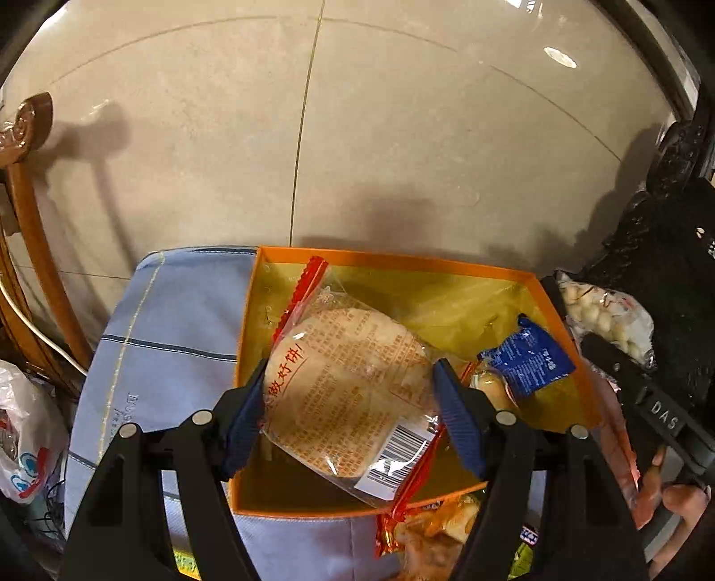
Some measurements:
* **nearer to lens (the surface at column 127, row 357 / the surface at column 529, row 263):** The surface at column 127, row 357
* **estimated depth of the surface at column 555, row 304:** 0.315 metres
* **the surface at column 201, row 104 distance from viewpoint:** 0.204 metres
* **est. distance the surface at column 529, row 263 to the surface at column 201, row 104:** 0.507 metres
